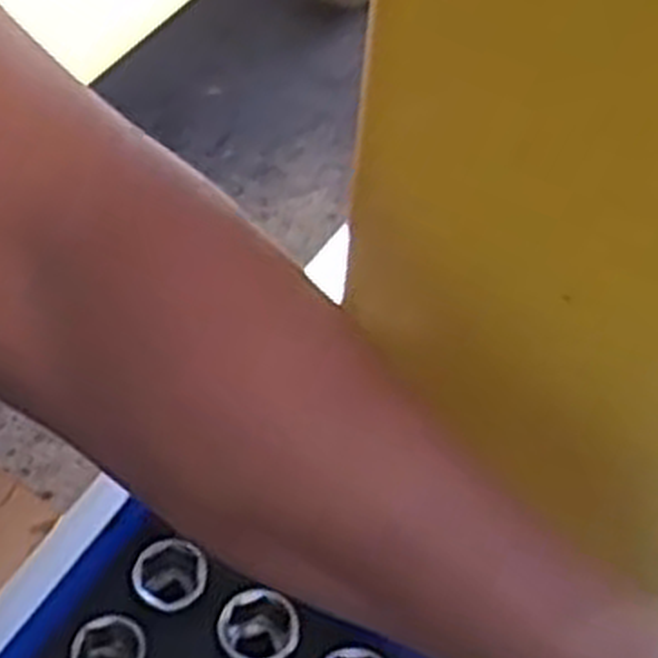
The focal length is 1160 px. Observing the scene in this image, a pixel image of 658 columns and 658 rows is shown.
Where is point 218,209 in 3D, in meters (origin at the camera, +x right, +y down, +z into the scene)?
(-0.032, -0.034, 0.331)

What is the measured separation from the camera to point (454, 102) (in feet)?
1.381

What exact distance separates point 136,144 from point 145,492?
10.0 centimetres

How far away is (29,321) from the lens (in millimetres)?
305

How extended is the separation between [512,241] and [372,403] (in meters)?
0.120

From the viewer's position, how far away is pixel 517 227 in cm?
42.5

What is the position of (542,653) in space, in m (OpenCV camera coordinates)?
(0.061, 0.093, 0.342)

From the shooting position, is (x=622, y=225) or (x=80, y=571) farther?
(x=80, y=571)

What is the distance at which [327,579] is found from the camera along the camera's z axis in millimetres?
354

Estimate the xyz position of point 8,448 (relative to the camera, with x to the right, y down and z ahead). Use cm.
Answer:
(-44.6, 16.5, 162.2)

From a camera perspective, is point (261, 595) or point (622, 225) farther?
point (261, 595)

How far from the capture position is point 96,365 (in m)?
0.311

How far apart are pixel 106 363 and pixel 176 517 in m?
0.059

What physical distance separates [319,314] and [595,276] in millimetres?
122

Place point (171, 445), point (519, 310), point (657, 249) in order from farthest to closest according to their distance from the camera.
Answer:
1. point (519, 310)
2. point (657, 249)
3. point (171, 445)

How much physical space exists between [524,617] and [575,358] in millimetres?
123

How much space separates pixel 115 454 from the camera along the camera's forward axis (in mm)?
333

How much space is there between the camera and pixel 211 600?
46.8 centimetres

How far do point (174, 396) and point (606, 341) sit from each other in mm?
178

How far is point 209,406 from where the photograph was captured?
31.5 centimetres

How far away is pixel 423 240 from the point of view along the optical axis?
1.477 feet

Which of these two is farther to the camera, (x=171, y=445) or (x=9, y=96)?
(x=171, y=445)

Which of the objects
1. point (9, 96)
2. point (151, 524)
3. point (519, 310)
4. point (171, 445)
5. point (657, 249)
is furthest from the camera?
point (151, 524)
